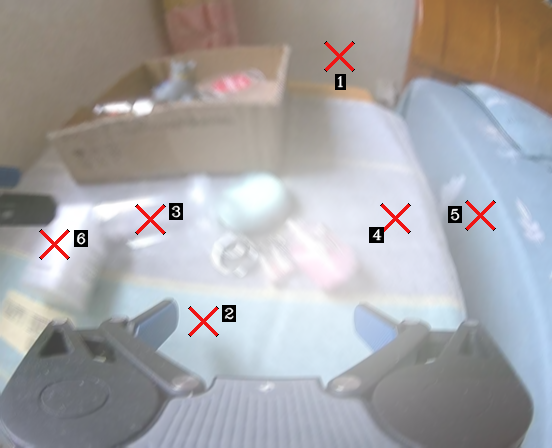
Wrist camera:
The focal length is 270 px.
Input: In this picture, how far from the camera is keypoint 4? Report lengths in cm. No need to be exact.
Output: I'd say 22 cm.
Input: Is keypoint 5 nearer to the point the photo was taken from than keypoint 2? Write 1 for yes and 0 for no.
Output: 0
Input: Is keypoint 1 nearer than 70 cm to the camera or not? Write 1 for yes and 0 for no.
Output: 0
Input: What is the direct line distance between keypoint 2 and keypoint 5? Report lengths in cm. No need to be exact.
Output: Just about 56 cm.
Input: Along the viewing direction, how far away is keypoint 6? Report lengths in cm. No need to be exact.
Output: Estimated at 16 cm.
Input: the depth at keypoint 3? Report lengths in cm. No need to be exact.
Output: I'd say 23 cm.
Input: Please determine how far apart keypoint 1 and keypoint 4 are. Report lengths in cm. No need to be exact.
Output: ~108 cm
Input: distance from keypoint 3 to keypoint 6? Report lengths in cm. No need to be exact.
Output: They're about 9 cm apart.
